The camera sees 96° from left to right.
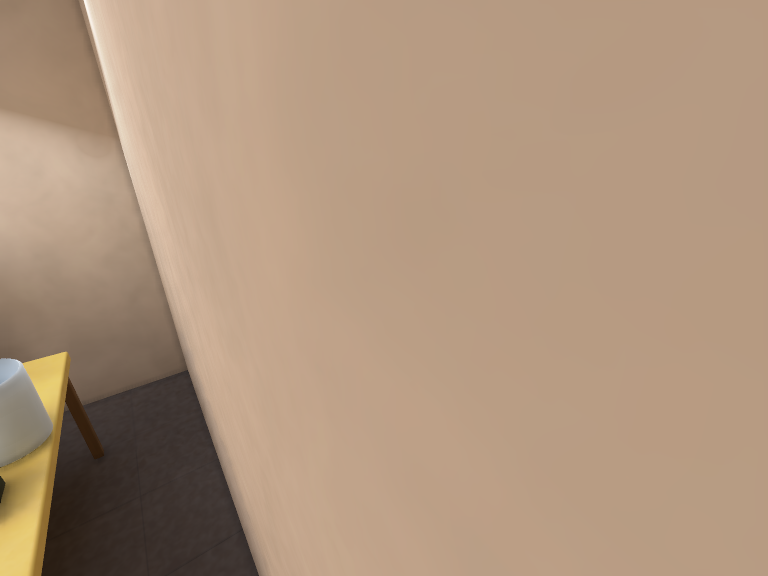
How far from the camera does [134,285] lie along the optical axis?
2.431 metres

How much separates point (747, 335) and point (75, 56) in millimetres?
2832

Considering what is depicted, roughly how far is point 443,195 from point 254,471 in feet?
2.095

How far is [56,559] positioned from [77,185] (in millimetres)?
1955

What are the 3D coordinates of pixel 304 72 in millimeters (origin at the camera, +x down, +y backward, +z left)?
(-73, -117, 27)

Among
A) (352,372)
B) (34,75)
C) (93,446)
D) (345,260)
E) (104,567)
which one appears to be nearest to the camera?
(345,260)

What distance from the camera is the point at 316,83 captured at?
11.3 cm

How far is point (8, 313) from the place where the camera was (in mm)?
2094

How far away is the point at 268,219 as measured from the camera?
187 millimetres

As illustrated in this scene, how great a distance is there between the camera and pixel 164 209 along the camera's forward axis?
0.726 m

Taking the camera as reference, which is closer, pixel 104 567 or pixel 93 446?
pixel 104 567

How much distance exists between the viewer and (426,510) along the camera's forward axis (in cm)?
12.5

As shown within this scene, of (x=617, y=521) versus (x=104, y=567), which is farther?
(x=104, y=567)

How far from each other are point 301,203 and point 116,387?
10.573 feet

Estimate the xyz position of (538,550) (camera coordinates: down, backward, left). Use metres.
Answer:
(0.063, -0.084, -0.037)

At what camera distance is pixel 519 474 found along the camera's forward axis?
8.3 cm

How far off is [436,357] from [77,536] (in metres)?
2.512

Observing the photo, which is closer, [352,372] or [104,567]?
[352,372]

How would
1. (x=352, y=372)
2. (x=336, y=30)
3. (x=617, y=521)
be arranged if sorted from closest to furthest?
1. (x=617, y=521)
2. (x=336, y=30)
3. (x=352, y=372)

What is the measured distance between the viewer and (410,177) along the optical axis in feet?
0.287

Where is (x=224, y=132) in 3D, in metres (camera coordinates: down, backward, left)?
(-0.096, -0.214, 0.098)

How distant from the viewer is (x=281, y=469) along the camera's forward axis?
1.167ft

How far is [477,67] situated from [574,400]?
6.5cm
